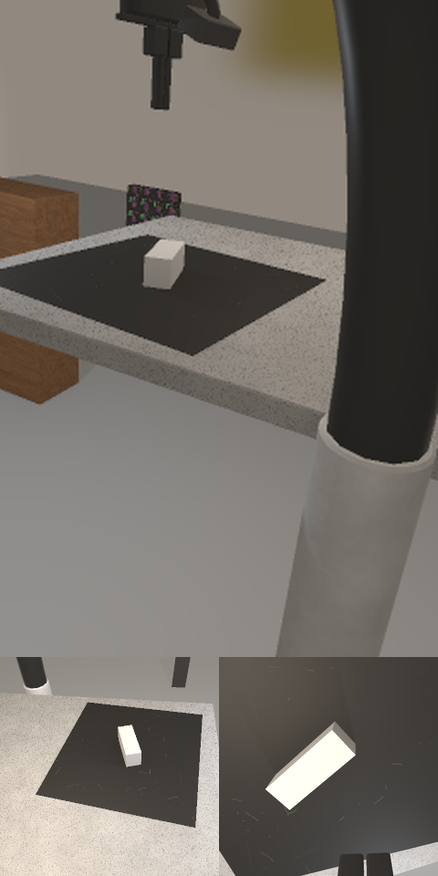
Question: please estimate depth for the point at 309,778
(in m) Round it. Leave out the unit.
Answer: 0.29

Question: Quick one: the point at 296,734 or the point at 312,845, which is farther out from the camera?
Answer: point at 312,845

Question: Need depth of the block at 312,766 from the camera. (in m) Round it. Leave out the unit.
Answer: 0.28

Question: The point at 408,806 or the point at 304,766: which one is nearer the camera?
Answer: point at 304,766

